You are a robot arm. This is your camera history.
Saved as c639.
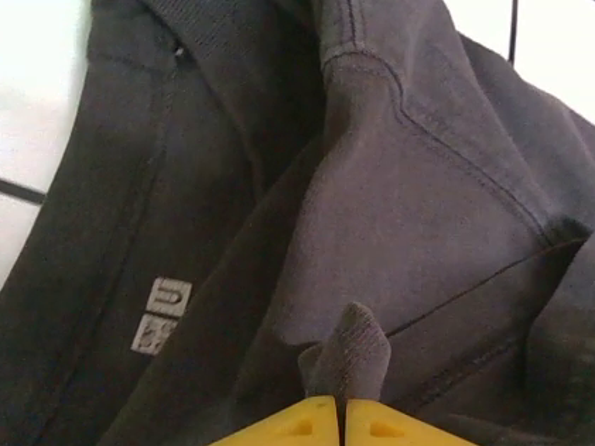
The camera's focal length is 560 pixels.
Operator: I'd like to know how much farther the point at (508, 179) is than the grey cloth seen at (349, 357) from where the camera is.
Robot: 8.1 centimeters
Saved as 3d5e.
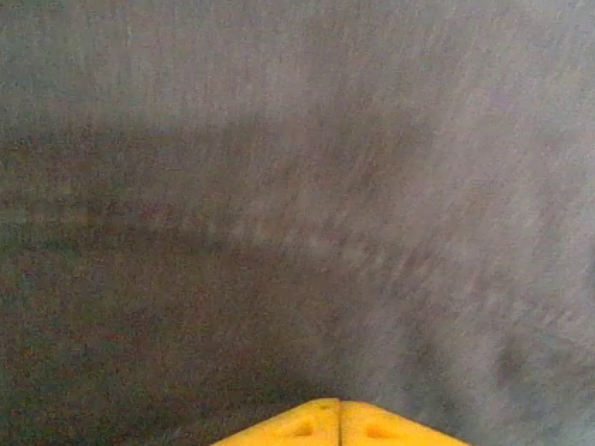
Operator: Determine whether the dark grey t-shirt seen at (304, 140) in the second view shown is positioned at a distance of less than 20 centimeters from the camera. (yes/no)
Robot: Yes
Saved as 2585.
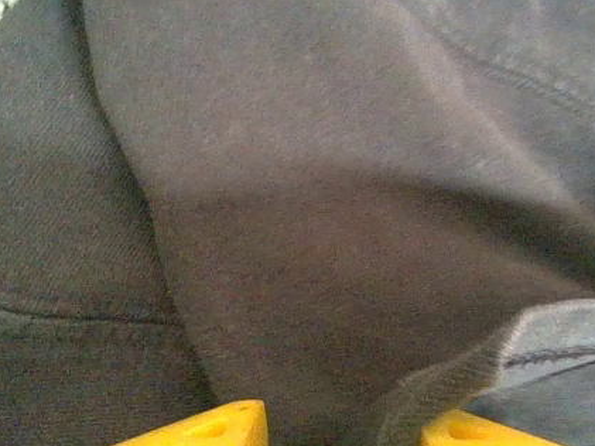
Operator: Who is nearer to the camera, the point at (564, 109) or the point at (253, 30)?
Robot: The point at (253, 30)
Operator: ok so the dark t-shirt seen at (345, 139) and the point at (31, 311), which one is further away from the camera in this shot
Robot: The dark t-shirt seen at (345, 139)
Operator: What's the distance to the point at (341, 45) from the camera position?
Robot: 14.0 centimeters
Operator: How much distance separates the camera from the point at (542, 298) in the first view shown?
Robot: 17.9 centimeters
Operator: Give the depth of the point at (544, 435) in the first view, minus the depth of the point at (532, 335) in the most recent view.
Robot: 6.5 centimeters
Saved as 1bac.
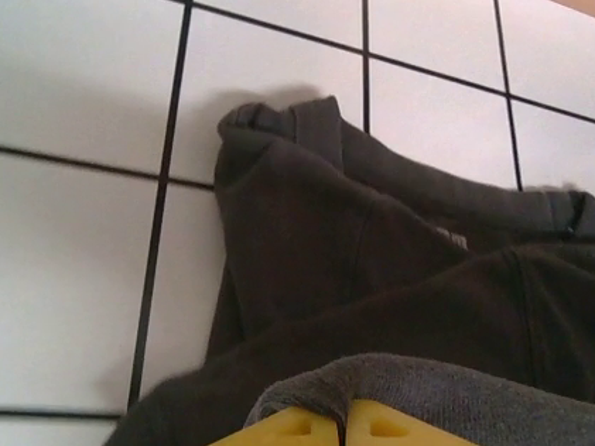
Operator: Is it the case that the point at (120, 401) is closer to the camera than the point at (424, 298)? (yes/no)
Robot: Yes
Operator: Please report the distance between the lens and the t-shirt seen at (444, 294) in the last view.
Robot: 25.8 centimeters
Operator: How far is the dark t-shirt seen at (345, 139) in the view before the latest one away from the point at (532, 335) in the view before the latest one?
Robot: 6.8 centimeters
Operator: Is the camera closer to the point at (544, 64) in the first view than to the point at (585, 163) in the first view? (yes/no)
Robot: No
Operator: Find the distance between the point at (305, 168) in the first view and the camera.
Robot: 16.4 centimeters
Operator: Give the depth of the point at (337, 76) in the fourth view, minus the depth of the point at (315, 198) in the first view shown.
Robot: 16.1 centimeters
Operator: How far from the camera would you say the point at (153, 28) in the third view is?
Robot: 12.6 centimeters
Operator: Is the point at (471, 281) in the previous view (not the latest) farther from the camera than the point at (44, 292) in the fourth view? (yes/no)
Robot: No
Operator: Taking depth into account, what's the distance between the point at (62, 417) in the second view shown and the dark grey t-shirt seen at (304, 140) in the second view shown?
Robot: 6.2 centimeters
